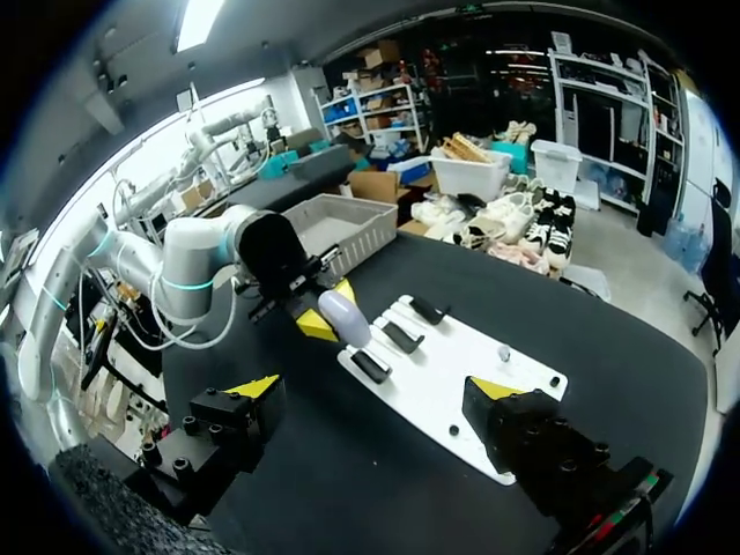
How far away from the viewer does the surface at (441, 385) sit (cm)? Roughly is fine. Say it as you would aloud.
twenty-eight centimetres
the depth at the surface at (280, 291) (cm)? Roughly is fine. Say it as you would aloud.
twenty-six centimetres
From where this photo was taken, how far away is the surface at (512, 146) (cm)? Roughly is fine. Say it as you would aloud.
one hundred seven centimetres
